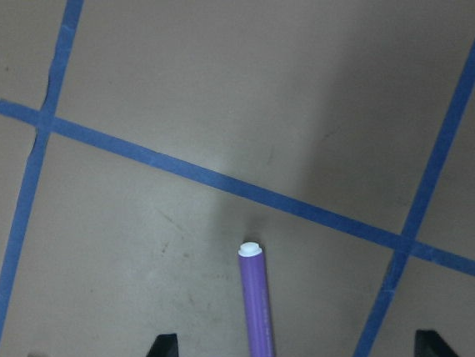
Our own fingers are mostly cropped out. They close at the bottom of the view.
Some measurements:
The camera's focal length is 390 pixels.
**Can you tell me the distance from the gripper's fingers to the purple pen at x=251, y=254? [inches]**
3.4

